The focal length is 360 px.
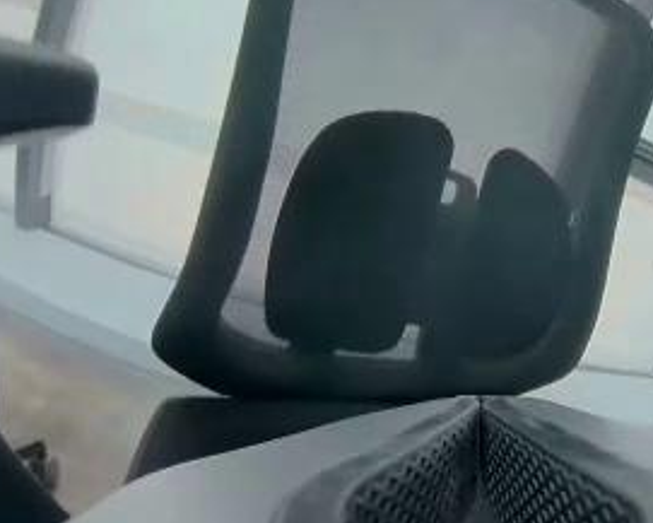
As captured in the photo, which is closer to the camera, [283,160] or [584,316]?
[283,160]

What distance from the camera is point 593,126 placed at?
1.090 ft

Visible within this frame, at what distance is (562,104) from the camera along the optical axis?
32.6 centimetres

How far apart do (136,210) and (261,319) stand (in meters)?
1.05

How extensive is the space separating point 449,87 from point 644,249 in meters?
1.15

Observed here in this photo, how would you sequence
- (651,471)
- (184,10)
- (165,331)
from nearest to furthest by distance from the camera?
(651,471)
(165,331)
(184,10)

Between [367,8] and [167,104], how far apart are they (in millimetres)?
964

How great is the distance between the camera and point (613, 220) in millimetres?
343

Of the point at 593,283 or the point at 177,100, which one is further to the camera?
the point at 177,100

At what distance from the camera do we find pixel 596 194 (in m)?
0.34

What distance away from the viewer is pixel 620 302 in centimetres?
101.7

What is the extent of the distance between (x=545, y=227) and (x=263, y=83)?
12.36 inches

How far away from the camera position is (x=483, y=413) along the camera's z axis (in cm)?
9.4

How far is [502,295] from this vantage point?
1.176 ft

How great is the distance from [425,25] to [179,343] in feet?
1.24

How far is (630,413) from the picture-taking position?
1020mm

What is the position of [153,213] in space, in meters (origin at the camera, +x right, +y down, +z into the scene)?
(-0.559, -0.141, 1.214)

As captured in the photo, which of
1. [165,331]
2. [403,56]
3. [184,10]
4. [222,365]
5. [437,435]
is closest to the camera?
[437,435]

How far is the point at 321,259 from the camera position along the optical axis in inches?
12.98

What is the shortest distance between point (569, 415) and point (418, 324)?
29.6 centimetres

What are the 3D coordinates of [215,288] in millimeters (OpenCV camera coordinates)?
(-94, 23, 329)

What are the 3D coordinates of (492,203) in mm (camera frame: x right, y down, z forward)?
(161, -57, 331)

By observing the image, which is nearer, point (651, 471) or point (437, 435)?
point (651, 471)
